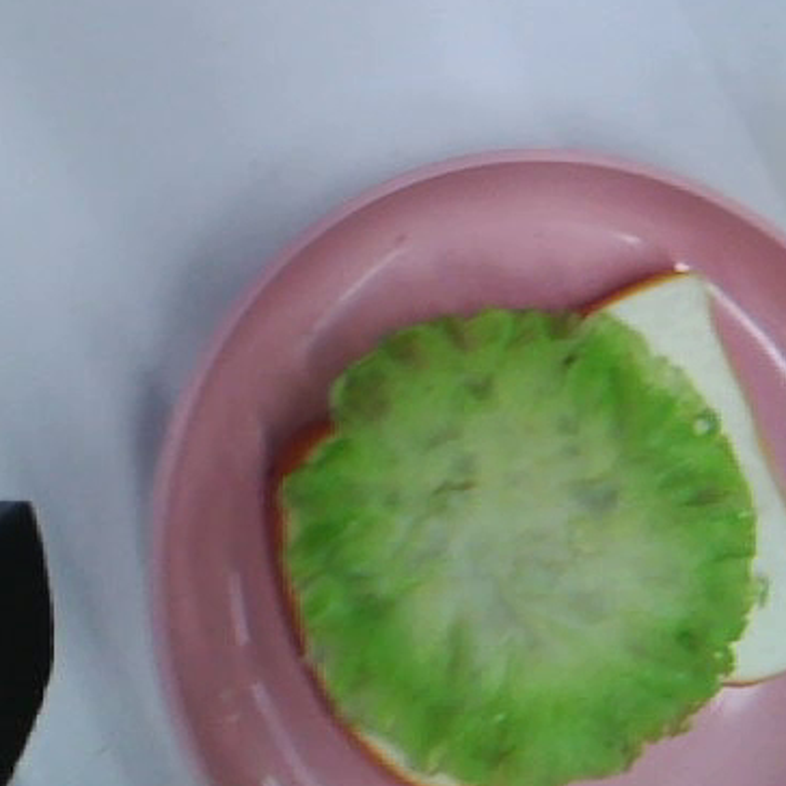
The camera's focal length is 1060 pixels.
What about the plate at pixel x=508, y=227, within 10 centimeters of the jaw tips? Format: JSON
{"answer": false}
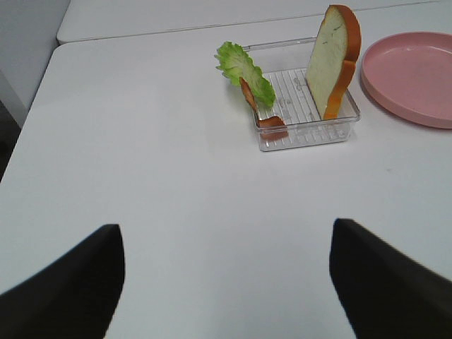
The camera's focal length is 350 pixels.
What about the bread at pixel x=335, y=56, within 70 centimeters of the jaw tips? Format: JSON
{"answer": true}
